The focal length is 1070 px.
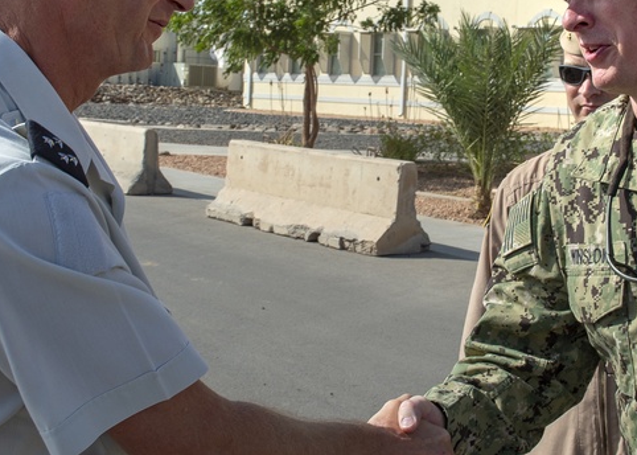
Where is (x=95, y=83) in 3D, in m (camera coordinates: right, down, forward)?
(-0.41, -0.26, 1.96)

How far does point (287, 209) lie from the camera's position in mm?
12662

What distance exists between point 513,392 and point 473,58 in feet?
43.5

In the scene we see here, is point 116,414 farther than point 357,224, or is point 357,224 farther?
point 357,224

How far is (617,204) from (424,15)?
62.2 feet

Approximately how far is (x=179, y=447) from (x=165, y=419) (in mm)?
51

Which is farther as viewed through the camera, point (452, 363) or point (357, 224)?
point (357, 224)

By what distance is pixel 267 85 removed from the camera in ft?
141

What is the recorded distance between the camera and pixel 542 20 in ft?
59.3

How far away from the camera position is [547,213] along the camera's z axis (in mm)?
2472

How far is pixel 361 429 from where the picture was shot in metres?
2.12

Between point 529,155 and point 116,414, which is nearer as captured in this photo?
point 116,414

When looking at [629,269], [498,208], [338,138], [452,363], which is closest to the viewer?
[629,269]

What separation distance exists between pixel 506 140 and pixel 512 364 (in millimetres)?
12817

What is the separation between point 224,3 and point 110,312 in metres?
17.8

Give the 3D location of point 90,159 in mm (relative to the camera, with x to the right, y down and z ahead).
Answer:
(-367, -111, 1739)

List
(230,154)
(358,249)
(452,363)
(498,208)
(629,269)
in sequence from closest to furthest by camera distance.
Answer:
(629,269) < (498,208) < (452,363) < (358,249) < (230,154)

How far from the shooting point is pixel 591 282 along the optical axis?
2.27m

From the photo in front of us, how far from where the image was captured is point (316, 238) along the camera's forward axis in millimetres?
11950

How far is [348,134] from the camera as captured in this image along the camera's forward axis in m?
28.1

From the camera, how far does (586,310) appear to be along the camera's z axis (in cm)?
230

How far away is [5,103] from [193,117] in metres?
32.1

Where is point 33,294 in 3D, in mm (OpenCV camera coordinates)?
(-389, 90, 1493)
